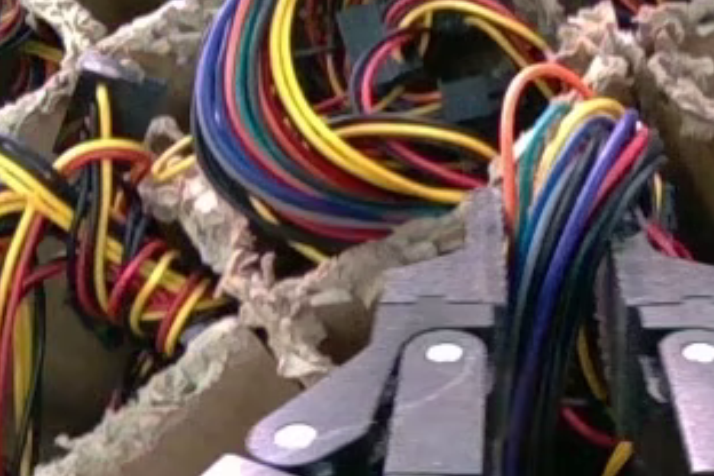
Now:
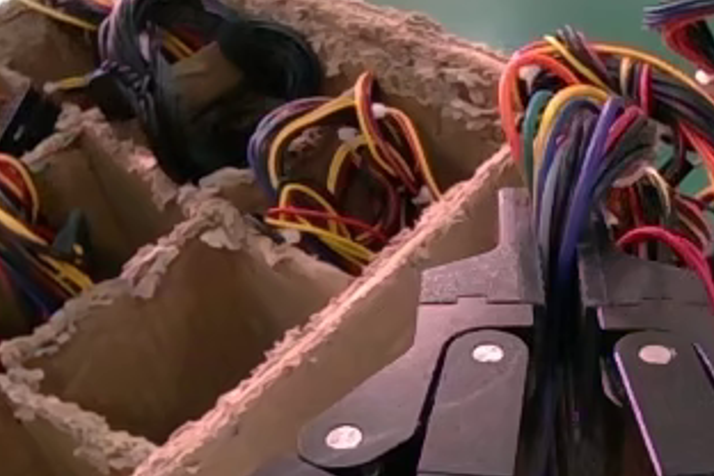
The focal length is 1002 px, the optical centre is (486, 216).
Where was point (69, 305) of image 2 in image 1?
out of view
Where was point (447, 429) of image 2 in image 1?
on the gripper
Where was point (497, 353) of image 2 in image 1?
on the gripper
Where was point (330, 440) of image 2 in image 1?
on the gripper
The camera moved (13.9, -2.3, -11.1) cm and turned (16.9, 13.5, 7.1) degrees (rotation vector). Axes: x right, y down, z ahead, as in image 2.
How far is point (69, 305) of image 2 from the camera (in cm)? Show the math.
In image 1: out of view, so can't triangulate
Depth by eye ≈ 33.6 cm
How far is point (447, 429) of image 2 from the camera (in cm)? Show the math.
In image 1: it moves with the camera, so can't triangulate
Depth by eye ≈ 10.3 cm
